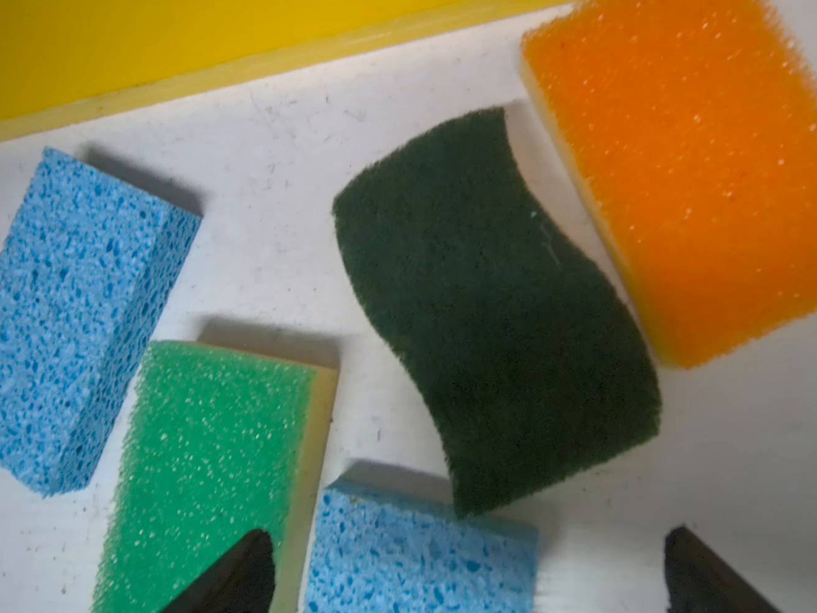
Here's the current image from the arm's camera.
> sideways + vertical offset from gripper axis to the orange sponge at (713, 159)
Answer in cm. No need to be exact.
7 to the right, then 7 up
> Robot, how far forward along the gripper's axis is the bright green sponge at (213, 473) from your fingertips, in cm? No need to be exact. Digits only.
4
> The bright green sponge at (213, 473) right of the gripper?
no
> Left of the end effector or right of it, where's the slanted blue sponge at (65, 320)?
left
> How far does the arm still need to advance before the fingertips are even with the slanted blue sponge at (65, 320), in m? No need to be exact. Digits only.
0.09
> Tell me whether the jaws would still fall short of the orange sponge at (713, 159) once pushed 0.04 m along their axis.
yes
